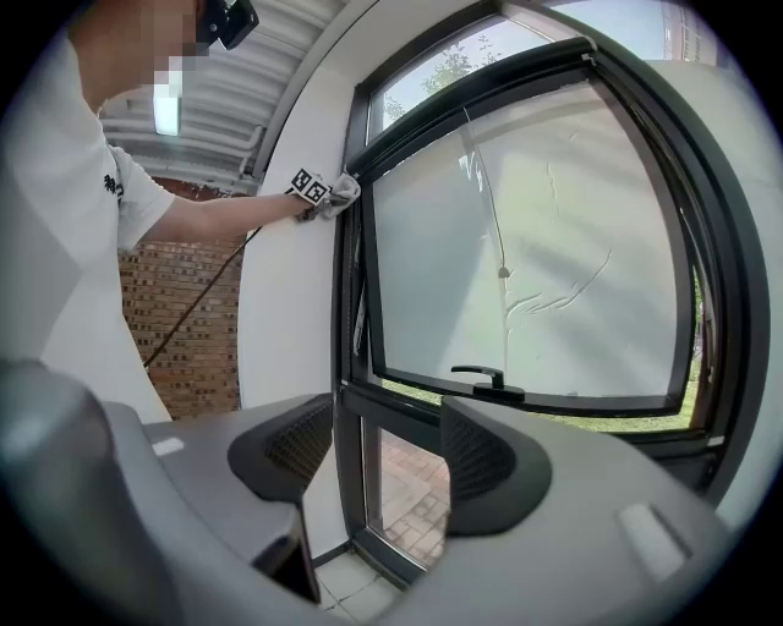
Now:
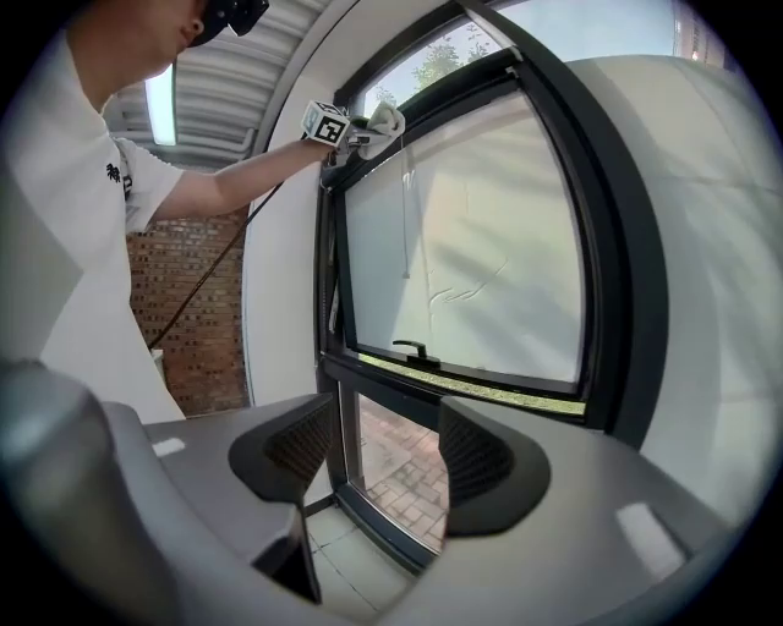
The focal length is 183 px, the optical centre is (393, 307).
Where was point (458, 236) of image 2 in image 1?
[544, 229]
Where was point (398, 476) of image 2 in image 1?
[418, 511]
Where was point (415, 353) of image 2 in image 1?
[487, 384]
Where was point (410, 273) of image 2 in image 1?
[474, 277]
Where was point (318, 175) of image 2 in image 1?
[340, 163]
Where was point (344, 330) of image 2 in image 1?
[370, 351]
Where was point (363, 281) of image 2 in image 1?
[400, 288]
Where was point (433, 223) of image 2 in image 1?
[508, 212]
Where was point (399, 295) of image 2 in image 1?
[457, 305]
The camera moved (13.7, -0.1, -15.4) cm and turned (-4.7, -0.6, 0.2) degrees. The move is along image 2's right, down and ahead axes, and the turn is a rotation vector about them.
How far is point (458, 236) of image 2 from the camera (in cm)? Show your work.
Match in image 1: (544, 229)
Lens distortion: too large to triangulate
Depth by eye ≈ 42.1 cm
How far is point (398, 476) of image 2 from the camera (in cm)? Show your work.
Match in image 1: (418, 511)
Lens distortion: too large to triangulate
Depth by eye ≈ 100.0 cm
